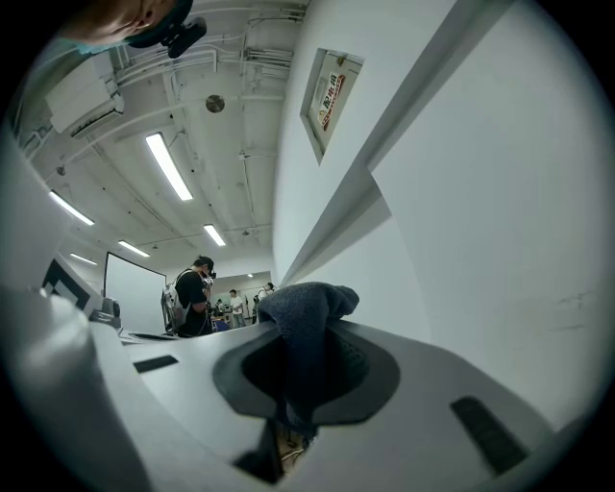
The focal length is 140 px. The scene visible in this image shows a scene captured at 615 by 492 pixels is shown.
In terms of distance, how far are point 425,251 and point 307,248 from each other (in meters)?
0.935

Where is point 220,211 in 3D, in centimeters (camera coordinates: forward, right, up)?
(295.2, -208.1, 78.3)

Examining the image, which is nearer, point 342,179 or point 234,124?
point 342,179

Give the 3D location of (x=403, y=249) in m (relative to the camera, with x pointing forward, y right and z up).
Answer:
(0.466, 0.325, -0.012)

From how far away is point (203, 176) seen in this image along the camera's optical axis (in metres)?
2.011

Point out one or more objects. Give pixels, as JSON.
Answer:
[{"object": "cloth", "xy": [306, 317]}]

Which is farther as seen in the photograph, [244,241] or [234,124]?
[244,241]

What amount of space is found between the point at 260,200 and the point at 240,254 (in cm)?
250.6

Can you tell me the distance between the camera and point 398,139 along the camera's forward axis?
29.0 cm

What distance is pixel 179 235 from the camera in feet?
10.785

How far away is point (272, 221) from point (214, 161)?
179.8 centimetres

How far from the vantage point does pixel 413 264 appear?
12.67 inches

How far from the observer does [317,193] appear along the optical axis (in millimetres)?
699

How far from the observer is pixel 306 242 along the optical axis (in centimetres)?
103.6

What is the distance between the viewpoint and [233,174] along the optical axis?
218.0 centimetres

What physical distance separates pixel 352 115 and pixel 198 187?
117.25 inches

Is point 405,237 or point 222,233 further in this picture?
point 222,233

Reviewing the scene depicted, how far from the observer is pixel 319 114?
2.038ft
